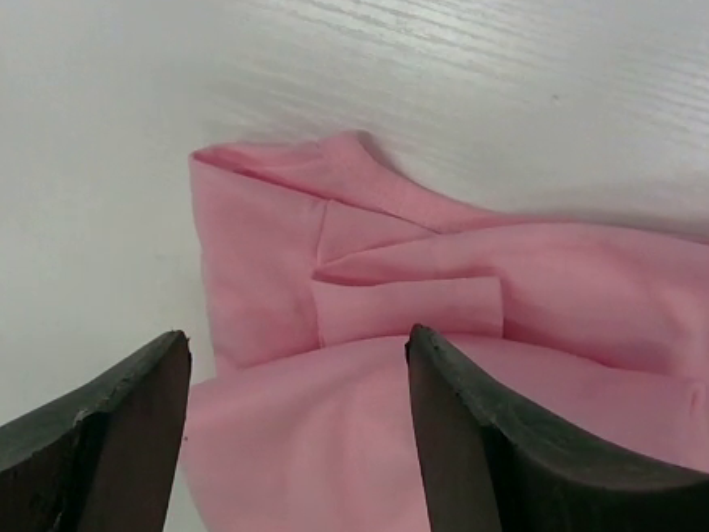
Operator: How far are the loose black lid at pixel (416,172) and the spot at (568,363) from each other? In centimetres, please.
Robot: Not found.
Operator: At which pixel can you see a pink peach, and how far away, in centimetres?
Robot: No pink peach in this image.
Operator: Checking: how far is the spot at (80,248) from my camera right now? In centimetres, please.
Robot: 30.4
Operator: Do you have the folded layers in sight?
Robot: Yes.
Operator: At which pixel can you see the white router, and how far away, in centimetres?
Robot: White router not visible.
